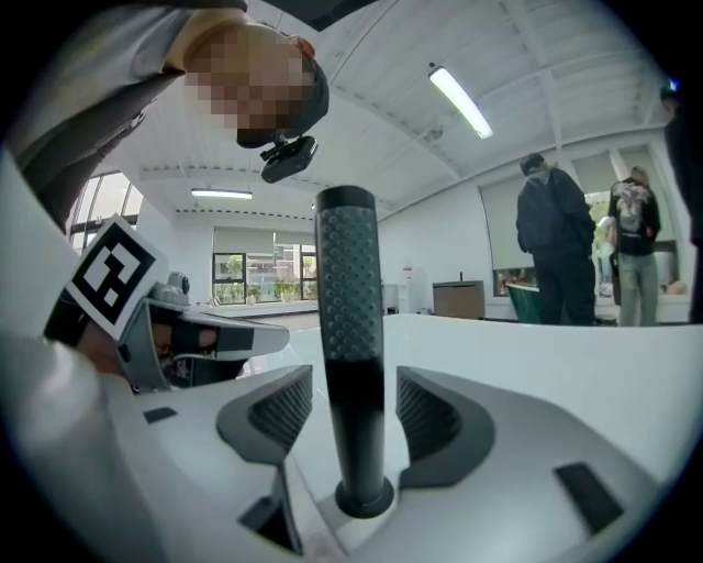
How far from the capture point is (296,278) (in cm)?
493.4

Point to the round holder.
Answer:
[363,501]

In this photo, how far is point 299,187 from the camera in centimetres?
285.6

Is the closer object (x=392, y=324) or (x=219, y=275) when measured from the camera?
(x=392, y=324)

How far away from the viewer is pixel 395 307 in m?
4.15

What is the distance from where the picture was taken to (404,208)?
385.3cm

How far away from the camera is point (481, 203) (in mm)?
2418

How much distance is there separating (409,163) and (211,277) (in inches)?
205.39

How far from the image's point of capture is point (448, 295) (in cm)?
253.2

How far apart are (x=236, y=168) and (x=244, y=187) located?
619 millimetres

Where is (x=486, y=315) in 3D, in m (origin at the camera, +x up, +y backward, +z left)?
(-0.543, -2.414, -2.317)

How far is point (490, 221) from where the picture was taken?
7.760 feet

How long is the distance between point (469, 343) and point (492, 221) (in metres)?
3.02

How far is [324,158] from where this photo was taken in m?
2.35

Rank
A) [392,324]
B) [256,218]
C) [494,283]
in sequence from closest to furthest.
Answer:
[392,324]
[494,283]
[256,218]

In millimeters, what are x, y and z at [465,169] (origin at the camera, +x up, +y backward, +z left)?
(2099, -2360, -2069)

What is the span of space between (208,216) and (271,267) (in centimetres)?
231.6

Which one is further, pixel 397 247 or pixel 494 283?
pixel 397 247
